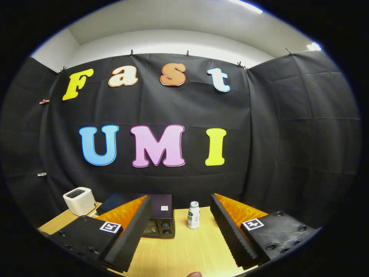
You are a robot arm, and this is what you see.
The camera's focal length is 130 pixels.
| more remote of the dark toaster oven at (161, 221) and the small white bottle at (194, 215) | the small white bottle |
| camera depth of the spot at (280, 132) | 73.5 centimeters |
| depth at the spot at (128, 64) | 87.3 centimeters |
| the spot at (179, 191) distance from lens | 85.6 centimeters |
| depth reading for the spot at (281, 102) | 71.4 centimeters |
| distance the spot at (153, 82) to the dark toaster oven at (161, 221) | 102.9 centimeters |
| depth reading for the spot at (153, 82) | 88.9 centimeters |
